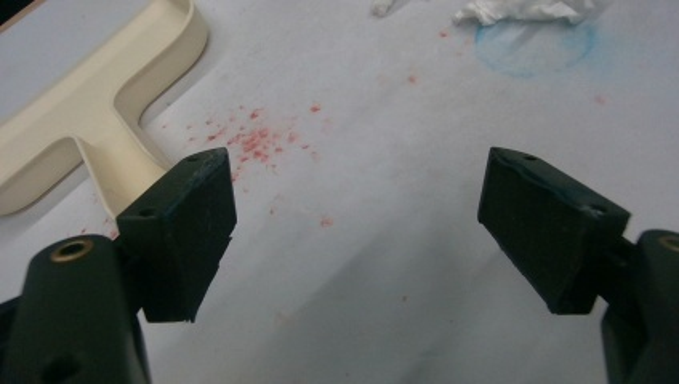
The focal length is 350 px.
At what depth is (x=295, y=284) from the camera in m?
0.127

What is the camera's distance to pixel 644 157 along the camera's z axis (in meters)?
0.113

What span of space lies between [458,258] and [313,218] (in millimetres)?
56

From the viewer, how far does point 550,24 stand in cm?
14.7

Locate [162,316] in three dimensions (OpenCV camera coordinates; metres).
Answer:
(-0.040, 0.028, 0.078)

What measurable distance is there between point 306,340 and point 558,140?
113mm

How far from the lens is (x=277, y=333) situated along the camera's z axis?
4.74 inches

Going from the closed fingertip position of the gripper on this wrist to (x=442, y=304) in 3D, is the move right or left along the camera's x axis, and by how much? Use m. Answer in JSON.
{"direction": "right", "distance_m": 0.028}

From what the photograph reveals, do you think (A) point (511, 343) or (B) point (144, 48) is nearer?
(A) point (511, 343)

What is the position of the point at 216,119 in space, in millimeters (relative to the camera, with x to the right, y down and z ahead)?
(-63, -38, 179)

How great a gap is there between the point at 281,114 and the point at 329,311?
0.314 feet

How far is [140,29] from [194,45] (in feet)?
0.245

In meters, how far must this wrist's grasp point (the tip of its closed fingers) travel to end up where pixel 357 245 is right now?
0.031

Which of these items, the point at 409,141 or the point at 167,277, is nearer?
the point at 167,277

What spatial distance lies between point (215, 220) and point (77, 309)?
1.60 inches

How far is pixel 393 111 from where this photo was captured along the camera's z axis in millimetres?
150

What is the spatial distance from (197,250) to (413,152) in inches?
3.50

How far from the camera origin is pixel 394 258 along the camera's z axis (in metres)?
0.121

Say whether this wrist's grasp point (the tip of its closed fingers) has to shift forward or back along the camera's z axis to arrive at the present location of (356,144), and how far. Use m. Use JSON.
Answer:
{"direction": "forward", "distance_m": 0.040}

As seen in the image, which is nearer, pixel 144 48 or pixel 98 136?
pixel 98 136

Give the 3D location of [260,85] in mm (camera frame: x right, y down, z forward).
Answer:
(-42, -56, 182)

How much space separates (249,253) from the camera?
138 mm

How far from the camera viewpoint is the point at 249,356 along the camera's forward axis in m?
0.120

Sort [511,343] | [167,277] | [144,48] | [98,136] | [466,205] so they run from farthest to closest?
[144,48] → [98,136] → [466,205] → [511,343] → [167,277]

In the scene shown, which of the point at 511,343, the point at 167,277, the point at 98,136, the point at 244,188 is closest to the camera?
the point at 167,277

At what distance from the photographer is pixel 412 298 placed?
11.4 cm

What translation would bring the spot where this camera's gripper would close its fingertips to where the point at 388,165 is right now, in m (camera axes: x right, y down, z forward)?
(0.015, -0.006, 0.031)
